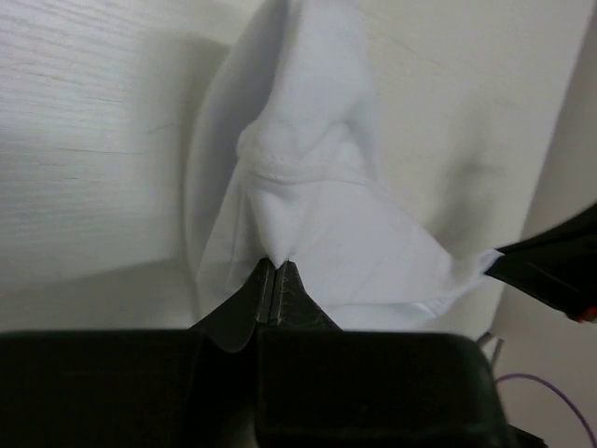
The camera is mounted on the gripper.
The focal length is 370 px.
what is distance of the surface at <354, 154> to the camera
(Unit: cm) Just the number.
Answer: 20.2
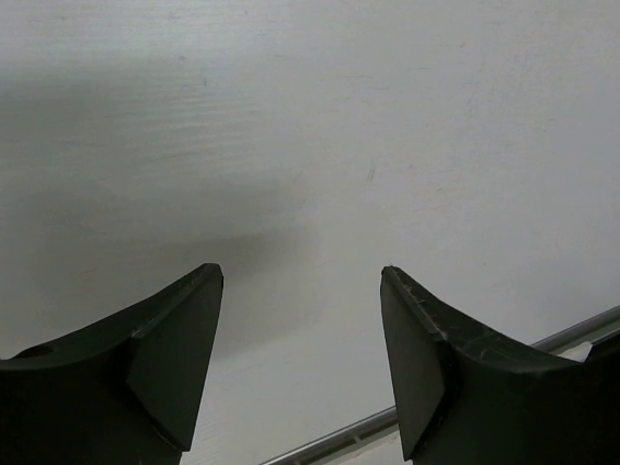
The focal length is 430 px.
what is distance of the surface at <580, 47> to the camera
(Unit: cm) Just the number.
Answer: 25.0
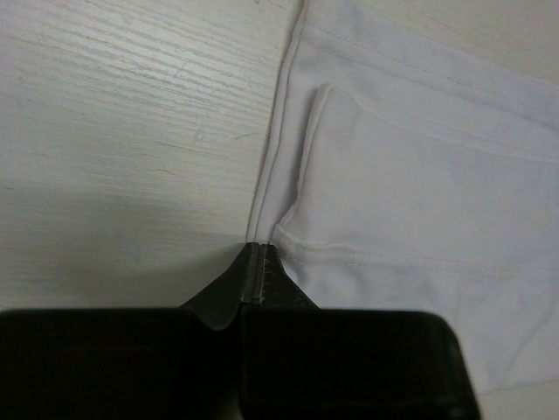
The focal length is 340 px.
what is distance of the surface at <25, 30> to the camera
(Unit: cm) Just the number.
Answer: 11.0
